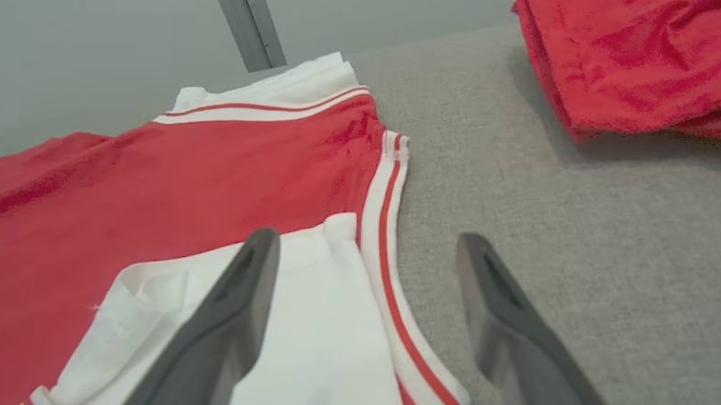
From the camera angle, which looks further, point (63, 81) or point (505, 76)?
point (63, 81)

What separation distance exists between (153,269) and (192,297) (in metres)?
0.028

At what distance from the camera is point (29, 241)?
25.5cm

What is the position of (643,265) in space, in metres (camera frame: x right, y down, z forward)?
(0.108, 0.024, 0.168)

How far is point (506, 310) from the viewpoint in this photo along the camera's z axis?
81 mm

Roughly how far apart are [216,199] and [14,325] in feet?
0.355

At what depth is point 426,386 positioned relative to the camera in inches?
5.66

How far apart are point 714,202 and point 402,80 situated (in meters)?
0.200

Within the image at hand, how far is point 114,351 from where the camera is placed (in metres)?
0.170

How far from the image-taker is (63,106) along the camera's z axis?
0.769 metres

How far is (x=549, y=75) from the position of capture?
231mm

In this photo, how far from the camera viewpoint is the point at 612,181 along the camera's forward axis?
0.660ft

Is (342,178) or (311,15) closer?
(342,178)

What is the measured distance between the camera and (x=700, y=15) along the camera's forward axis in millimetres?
212

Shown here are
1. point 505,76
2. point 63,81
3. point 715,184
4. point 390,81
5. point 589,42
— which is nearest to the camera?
point 715,184

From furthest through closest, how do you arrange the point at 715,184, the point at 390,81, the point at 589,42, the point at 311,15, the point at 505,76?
the point at 311,15 > the point at 390,81 > the point at 505,76 > the point at 589,42 > the point at 715,184

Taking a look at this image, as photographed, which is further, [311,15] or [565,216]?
[311,15]

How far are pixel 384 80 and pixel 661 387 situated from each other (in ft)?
0.824

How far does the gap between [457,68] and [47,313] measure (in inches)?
11.04

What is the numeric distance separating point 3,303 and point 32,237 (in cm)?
4.8

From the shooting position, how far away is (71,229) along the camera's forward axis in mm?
254

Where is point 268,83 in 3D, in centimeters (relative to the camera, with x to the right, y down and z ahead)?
(-6.7, -8.6, 33.4)

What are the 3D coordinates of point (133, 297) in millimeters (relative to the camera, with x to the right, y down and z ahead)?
(-92, 39, 184)
